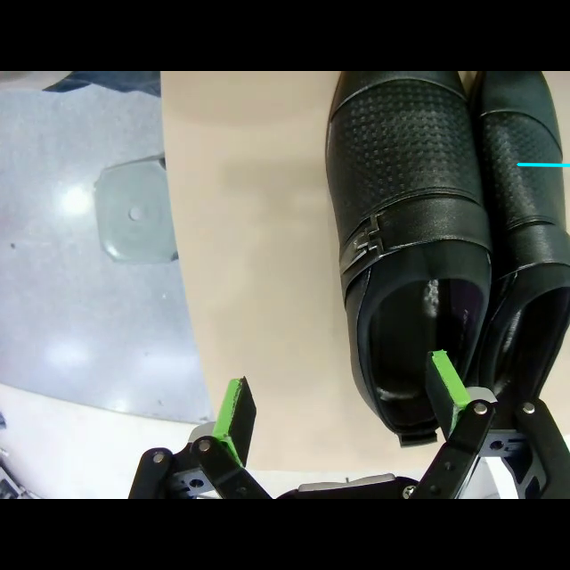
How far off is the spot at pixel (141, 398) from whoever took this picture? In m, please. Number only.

1.582

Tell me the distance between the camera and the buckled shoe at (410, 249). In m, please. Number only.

0.135

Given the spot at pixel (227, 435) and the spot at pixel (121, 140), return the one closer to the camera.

spot at pixel (227, 435)

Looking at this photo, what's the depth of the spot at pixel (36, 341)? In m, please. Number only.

1.573

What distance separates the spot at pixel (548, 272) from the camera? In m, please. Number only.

0.125

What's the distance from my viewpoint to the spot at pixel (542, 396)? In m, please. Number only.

0.264

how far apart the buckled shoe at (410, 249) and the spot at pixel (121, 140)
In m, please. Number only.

1.322

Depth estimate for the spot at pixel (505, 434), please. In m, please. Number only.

0.078

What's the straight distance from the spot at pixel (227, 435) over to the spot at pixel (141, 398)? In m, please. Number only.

1.761

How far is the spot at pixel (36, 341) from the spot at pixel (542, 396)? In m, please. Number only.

2.274

